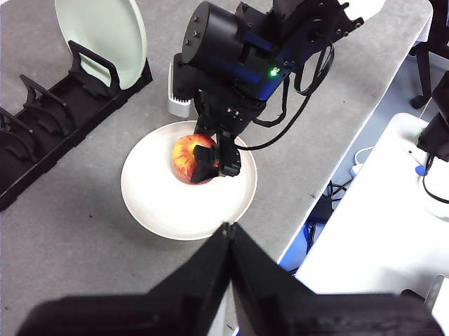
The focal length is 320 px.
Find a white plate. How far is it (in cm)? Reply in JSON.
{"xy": [178, 210], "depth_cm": 46.5}
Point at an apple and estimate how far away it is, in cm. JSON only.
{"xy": [183, 160], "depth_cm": 45.6}
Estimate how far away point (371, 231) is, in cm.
46.4
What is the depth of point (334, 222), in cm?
47.2
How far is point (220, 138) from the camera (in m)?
0.42
